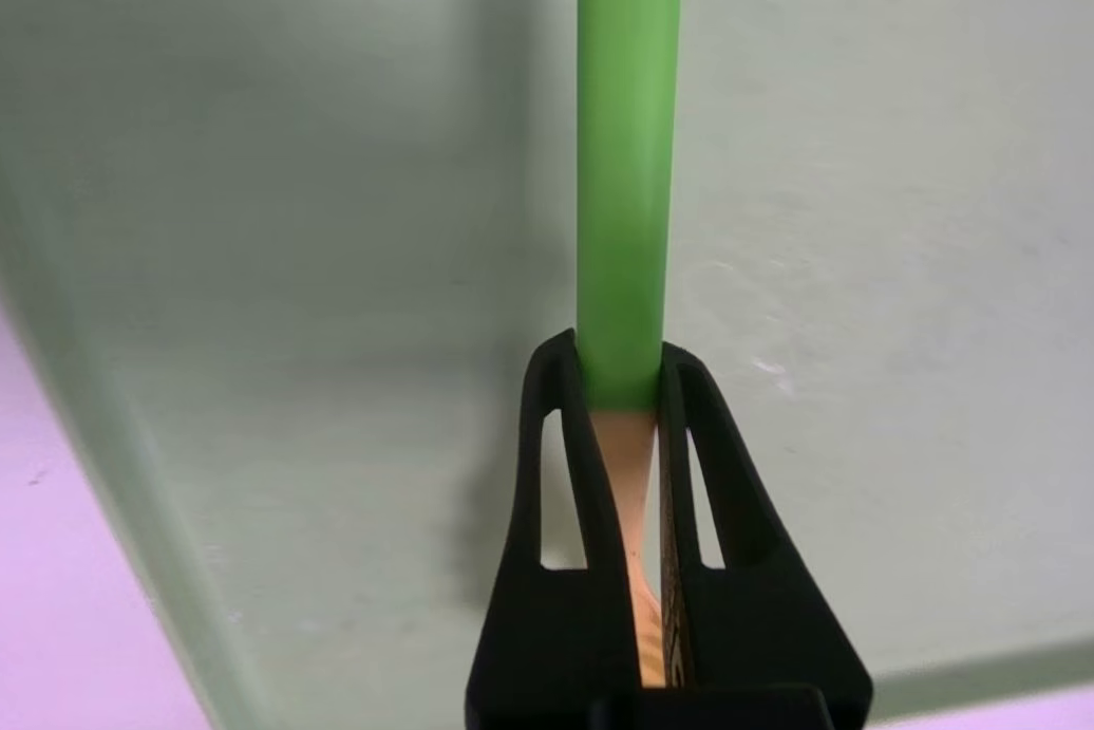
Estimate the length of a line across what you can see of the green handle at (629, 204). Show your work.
Physical size: about 1.6 cm
Edge pixels: (578, 204), (669, 205)
Size in the image = sqrt((669 - 578)^2 + (205 - 204)^2) = 91 px
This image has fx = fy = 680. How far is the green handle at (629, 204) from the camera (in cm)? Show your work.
Distance = focal length * physical size / size in the image = 680 * 1.6 / 91 = 12.0 cm
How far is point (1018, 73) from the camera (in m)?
0.14
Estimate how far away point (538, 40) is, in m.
0.13
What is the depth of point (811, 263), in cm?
15.2
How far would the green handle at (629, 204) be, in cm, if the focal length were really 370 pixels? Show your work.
Distance = focal length * physical size / size in the image = 370 * 1.6 / 91 = 6.5 cm
